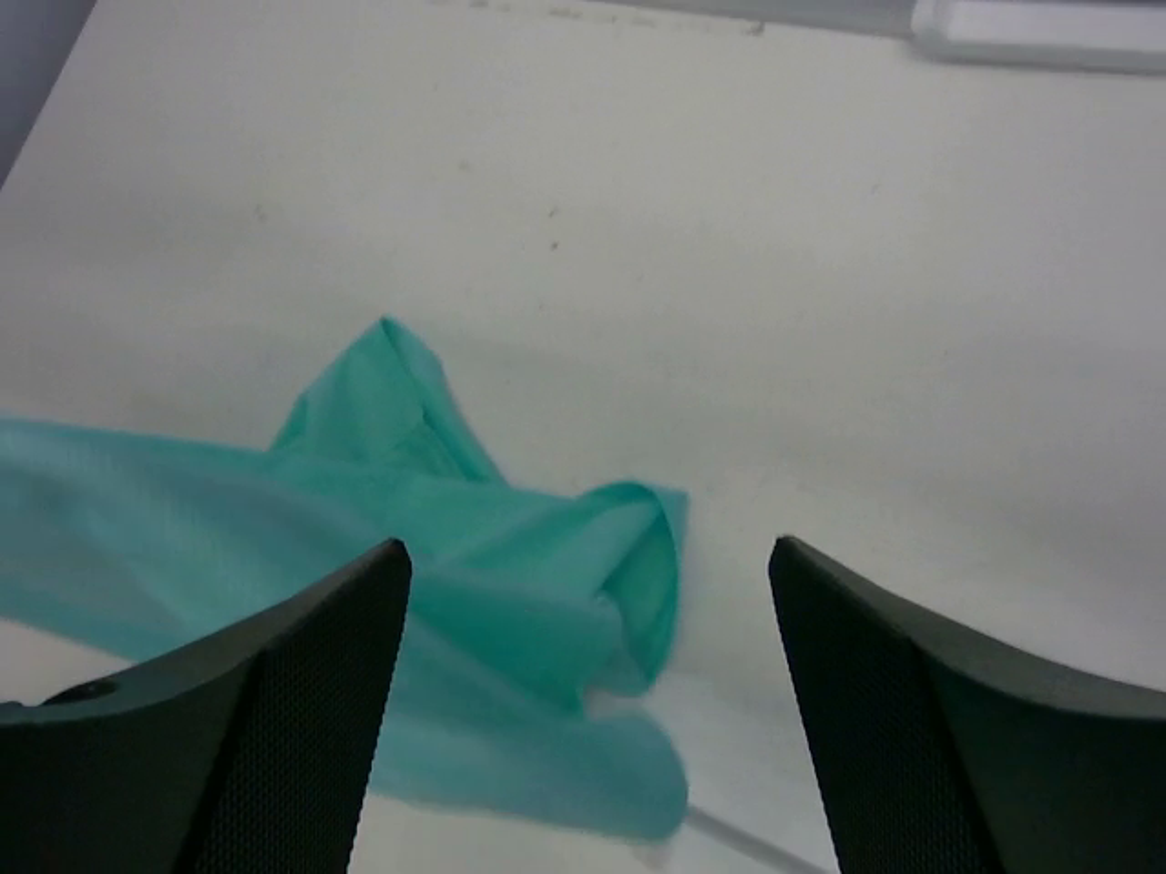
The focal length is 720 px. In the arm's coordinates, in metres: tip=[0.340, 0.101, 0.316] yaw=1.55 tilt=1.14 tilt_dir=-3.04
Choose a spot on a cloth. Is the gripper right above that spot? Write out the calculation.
Cloth: at (560, 587)
Where the gripper would land: (722, 599)
Error right in the image ~ -0.096 m
Error up in the image ~ 0.007 m
Image right, in the arm's axes = (cos(yaw), sin(yaw)) = (cos(1.55), sin(1.55)) = (0.021, 1.000)
Image up, in the arm's axes = (-sin(yaw), cos(yaw)) = (-1.000, 0.021)
Move = error right * image right + error up * image up = -0.096 * (0.021, 1.000) + 0.007 * (-1.000, 0.021) = (-0.009, -0.096) m
New position = tip + move = (0.340, 0.101) + (-0.009, -0.096) = (0.331, 0.005) m
Length of the move = sqrt((-0.009)**2 + (-0.096)**2) = 0.096 m
Lined up (within 0.02 m)? 0.096 >= 0.02, so no
